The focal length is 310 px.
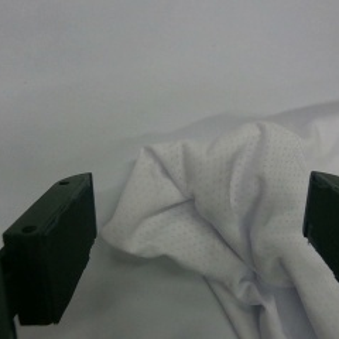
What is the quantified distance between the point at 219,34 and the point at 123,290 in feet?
0.421

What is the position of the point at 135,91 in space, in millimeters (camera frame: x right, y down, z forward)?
(-15, -35, 136)

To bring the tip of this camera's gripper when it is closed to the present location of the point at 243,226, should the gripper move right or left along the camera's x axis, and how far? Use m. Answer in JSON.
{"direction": "right", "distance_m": 0.021}

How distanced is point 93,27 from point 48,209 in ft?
0.314

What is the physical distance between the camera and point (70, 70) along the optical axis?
129mm

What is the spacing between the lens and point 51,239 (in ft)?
0.215

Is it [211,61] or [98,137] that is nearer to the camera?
[98,137]

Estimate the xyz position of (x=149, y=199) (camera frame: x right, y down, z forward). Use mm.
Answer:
(-8, 12, 118)

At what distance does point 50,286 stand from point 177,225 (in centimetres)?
5.8

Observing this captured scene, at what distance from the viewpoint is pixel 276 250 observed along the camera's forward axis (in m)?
0.130

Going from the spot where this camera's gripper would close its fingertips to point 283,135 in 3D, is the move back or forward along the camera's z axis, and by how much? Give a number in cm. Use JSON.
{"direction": "forward", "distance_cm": 2.1}

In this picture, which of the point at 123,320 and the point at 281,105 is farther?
the point at 281,105

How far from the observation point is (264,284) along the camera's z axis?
5.42 inches

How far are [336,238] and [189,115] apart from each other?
8.2 centimetres

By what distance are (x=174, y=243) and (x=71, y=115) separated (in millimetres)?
67

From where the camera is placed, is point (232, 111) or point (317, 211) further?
point (232, 111)

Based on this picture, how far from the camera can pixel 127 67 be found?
0.449 ft

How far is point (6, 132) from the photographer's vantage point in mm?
118

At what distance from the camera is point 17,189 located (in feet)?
0.380

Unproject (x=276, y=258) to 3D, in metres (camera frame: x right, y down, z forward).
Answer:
(0.046, 0.038, 0.131)

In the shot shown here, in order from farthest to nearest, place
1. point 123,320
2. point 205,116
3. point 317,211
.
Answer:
point 205,116, point 123,320, point 317,211

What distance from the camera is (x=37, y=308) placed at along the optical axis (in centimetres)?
6.4

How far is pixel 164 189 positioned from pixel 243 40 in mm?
98

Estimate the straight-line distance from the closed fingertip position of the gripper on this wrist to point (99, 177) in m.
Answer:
0.043

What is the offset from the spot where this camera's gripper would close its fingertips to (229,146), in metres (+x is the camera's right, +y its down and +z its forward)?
(0.011, -0.016, 0.003)

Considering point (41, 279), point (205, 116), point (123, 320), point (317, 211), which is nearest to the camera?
point (41, 279)

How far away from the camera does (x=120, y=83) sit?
0.134 metres
